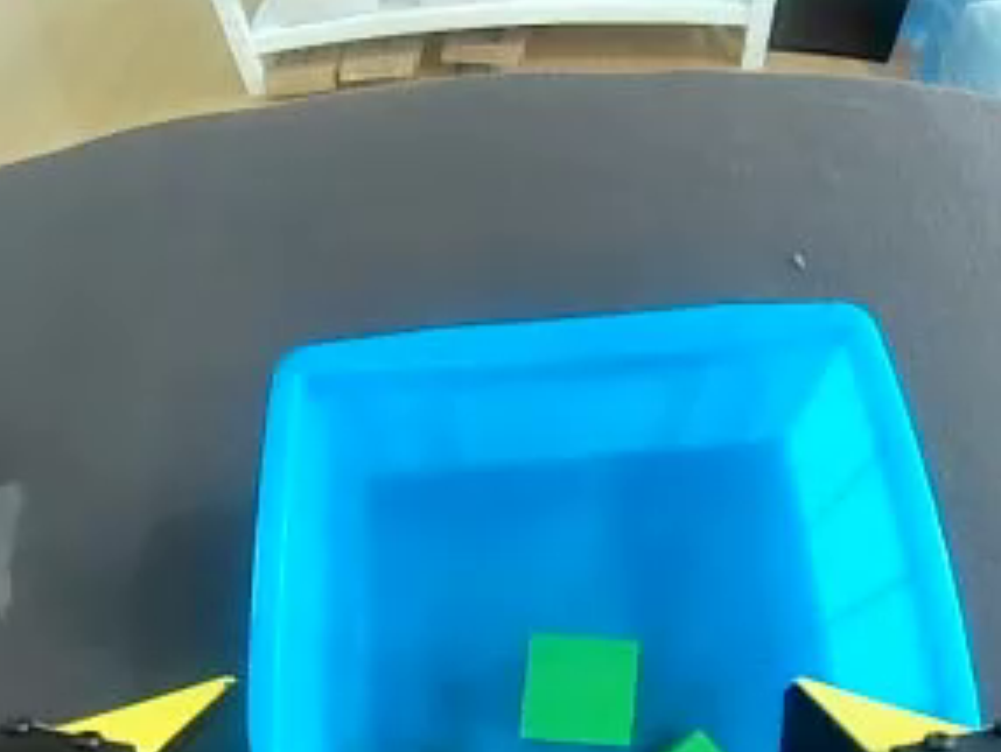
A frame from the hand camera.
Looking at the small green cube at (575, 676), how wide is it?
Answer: Just about 29 millimetres.
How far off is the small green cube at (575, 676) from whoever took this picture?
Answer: Looks like 190 millimetres.
